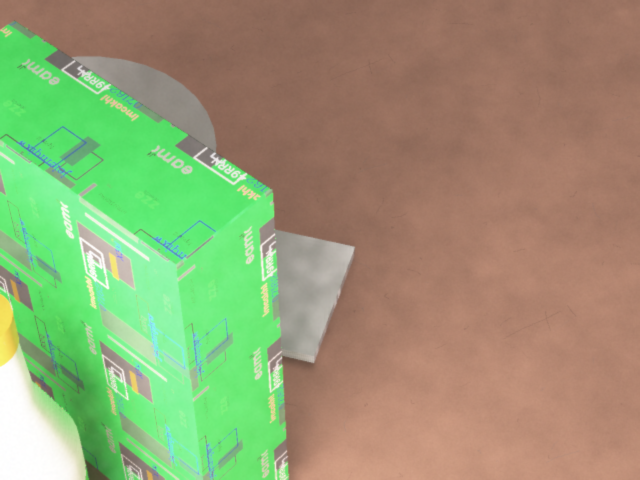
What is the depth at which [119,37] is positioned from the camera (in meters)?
1.105

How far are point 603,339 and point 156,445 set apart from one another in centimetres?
27.9

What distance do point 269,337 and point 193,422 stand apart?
52mm

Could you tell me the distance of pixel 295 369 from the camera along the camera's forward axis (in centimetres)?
92.0

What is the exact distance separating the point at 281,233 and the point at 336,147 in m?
0.084

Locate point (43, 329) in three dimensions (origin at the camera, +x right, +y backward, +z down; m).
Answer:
(-0.137, -0.809, 0.044)

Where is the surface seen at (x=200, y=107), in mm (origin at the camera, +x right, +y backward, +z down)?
(-76, -1037, -84)

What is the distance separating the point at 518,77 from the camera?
107.3 cm

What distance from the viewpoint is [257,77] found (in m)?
1.077

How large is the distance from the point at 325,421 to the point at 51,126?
10.38 inches

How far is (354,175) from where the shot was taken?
3.339 feet

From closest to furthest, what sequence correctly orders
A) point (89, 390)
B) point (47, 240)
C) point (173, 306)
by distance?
point (173, 306)
point (47, 240)
point (89, 390)

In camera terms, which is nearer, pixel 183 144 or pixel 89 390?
pixel 183 144

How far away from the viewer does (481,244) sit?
38.53 inches

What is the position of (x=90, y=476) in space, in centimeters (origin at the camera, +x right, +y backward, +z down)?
(-12.3, -87.5, 12.6)

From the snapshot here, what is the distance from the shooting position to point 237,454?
794mm

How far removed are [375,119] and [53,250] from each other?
35.7 cm

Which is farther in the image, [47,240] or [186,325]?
[47,240]

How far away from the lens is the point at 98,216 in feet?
2.245

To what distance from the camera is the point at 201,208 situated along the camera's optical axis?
2.236 ft

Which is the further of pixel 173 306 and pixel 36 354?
pixel 36 354

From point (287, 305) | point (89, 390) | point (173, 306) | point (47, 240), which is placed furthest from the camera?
point (287, 305)
